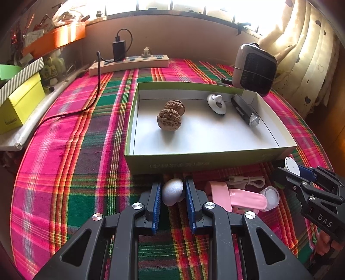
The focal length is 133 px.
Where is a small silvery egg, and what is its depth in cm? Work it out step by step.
Pixel: (172, 191)
Opposite edges: (171, 178), (174, 204)
Apparent span = √((174 − 171)² + (204 − 178)²) = 26 px
Physical span ≈ 2.2 cm
Depth = focal length × physical span / apparent span = 133 × 2.2 / 26 = 11.3 cm
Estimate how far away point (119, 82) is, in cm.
27.1
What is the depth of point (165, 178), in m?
0.13
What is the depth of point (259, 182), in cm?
13.4
